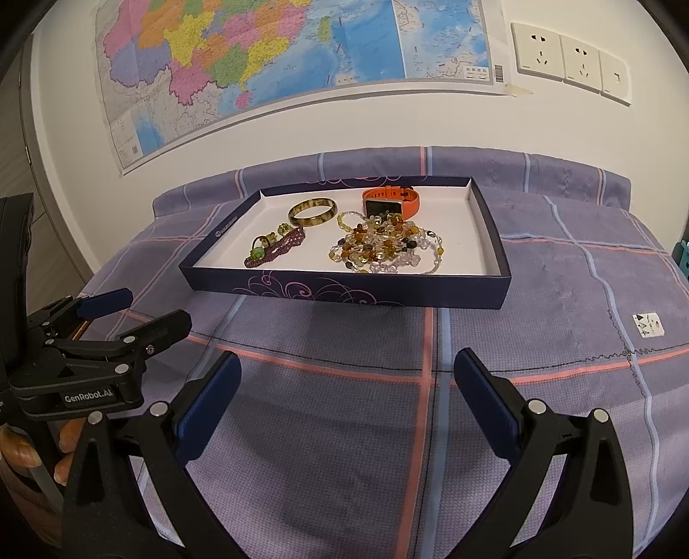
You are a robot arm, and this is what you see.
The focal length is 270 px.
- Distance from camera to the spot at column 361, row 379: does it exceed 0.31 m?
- No.
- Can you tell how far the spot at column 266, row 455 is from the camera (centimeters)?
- 12.0 cm.
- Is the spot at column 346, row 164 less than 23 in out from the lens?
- Yes.
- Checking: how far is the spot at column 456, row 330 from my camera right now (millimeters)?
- 166 mm.
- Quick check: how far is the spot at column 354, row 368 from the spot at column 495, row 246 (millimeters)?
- 146 mm.
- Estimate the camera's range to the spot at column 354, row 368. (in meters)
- 0.159 m.
